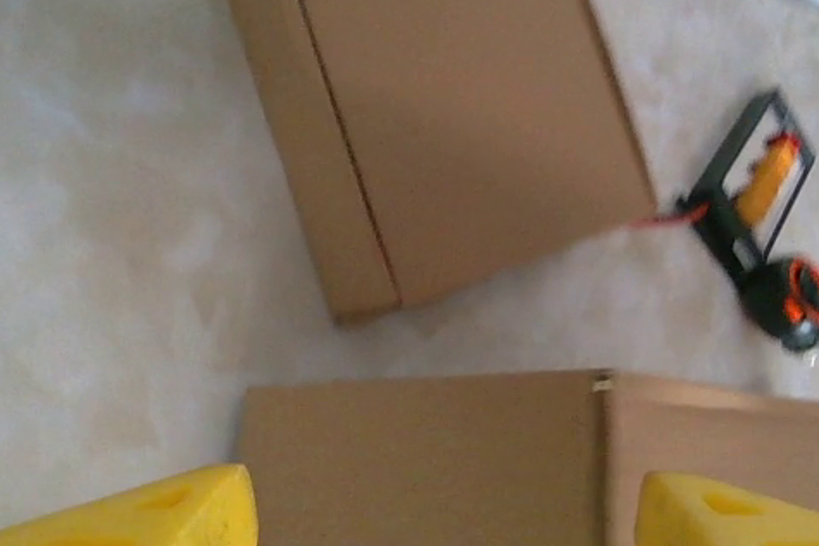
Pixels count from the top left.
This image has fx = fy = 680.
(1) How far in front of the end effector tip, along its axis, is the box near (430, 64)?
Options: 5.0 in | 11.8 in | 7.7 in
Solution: 7.7 in
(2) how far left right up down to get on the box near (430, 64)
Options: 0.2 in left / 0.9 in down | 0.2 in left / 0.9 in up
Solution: 0.2 in left / 0.9 in up
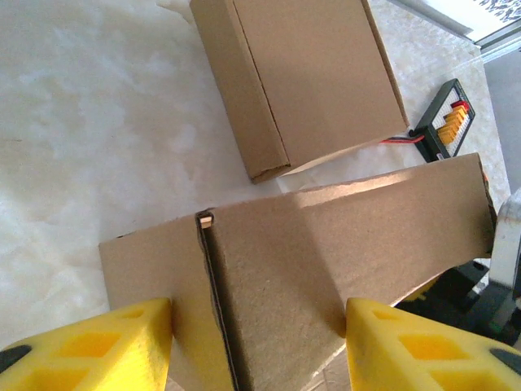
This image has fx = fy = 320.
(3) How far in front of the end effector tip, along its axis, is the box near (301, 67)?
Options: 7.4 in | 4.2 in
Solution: 7.4 in
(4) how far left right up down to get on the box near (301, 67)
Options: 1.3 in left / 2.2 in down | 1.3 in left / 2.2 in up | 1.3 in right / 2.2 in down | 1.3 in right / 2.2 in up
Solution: 1.3 in right / 2.2 in up
